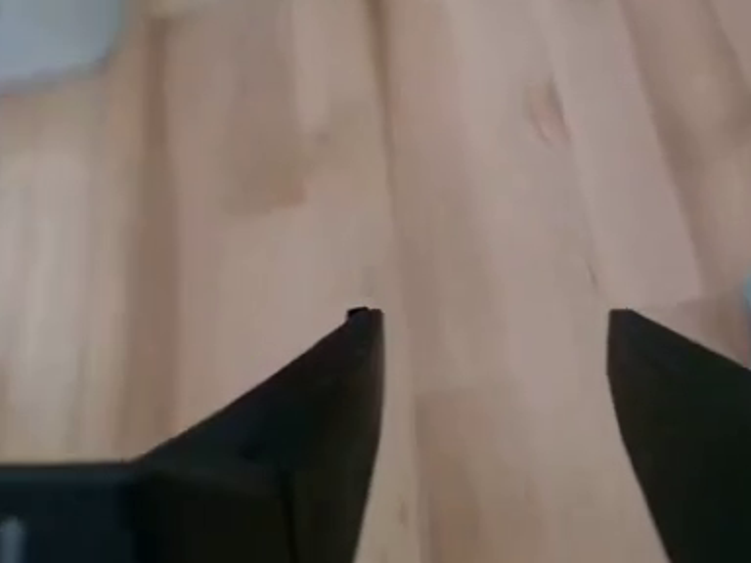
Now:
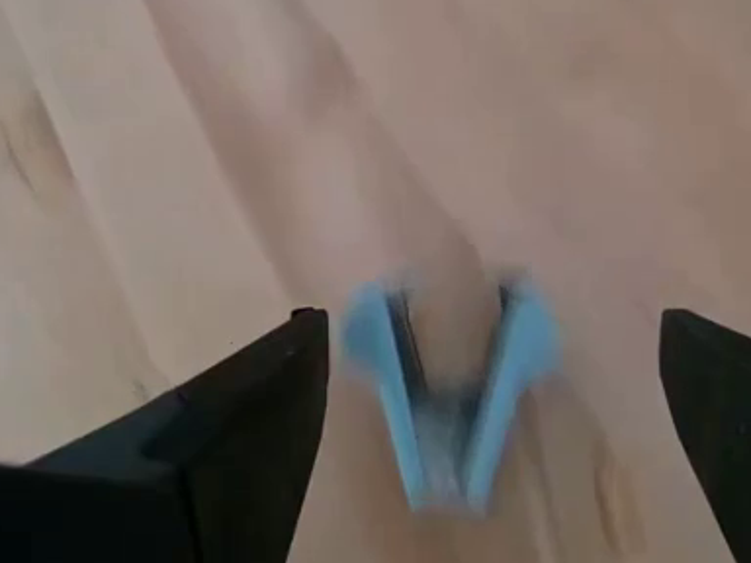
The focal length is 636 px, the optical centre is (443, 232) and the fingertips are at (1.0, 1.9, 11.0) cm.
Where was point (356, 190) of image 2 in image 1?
out of view
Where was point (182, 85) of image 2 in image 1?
[647, 99]
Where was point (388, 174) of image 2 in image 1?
out of view
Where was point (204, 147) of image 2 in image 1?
[655, 144]
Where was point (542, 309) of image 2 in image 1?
out of view
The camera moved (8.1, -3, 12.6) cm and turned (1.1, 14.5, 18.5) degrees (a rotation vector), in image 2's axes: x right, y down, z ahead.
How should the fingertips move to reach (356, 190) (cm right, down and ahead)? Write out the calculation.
Match in image 1: out of view, so can't triangulate
Depth by eye ≈ 19.0 cm
Right of the camera = (x - centre x) × depth / focal length = (356 - 443) × 19.0 / 636 = -2.6 cm
Down from the camera = (y - centre y) × depth / focal length = (190 - 232) × 19.0 / 636 = -1.3 cm
From the fingertips = (right, down, depth) - fingertips = (-2.6, -1.3, 19.0) - (1.0, 1.9, 11.0) = (-3.6, -3.2, 8.0) cm
Between the fingers? no
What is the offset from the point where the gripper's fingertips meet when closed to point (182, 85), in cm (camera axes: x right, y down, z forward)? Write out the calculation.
Match in image 1: (647, 99)
Lens distortion: small
With the camera's turn undone = (647, 99) rotated by (-1.1, -14.5, -18.5) degrees = (434, 86)
Parallax in x = 434 - 182 = 252 px
Pixels from centre = 434 - 443 = -9 px
Depth = (focal length × move right - pixels from centre × move ahead) / parallax = (636 × 8.1 - (-9) × 12.6) / 252 = (5151.6 - (-113.4)) / 252 = 5265 / 252 = 20.9 cm
Right of the camera = (x - centre x) × depth / focal length = (182 - 443) × 20.9 / 636 = -8.6 cm
Down from the camera = (y - centre y) × depth / focal length = (85 - 232) × 20.9 / 636 = -4.8 cm
From the fingertips = (right, down, depth) - fingertips = (-8.6, -4.8, 20.9) - (1.0, 1.9, 11.0) = (-9.6, -6.7, 9.9) cm
Between the fingers? no
